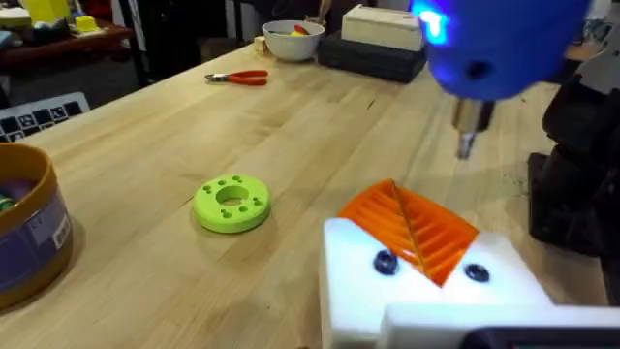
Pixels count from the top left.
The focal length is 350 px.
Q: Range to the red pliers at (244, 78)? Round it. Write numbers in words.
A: Thirty inches
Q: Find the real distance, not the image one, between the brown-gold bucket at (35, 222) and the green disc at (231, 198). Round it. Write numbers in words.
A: Eight inches
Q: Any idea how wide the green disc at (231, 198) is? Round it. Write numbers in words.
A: Three inches
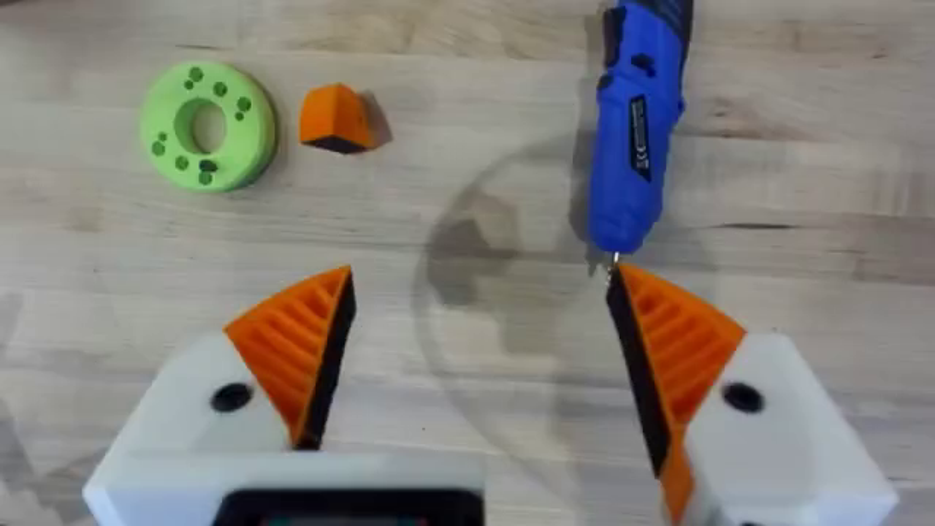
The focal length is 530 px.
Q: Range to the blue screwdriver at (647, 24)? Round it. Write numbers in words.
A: Thirteen inches
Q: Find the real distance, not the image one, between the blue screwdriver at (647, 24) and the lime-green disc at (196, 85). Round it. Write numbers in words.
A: Twelve inches
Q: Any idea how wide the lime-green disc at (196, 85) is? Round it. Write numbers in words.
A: Four inches
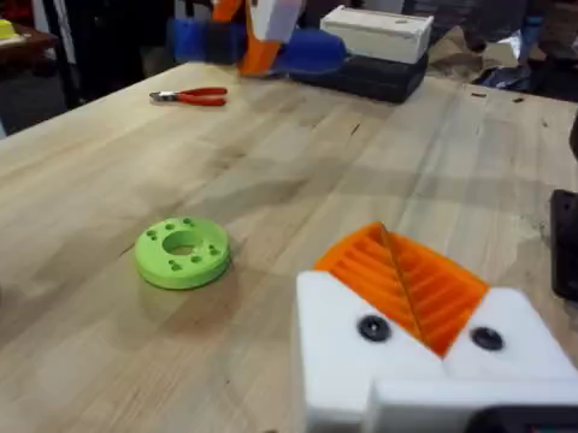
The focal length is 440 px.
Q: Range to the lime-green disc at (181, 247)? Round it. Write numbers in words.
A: Seventeen inches
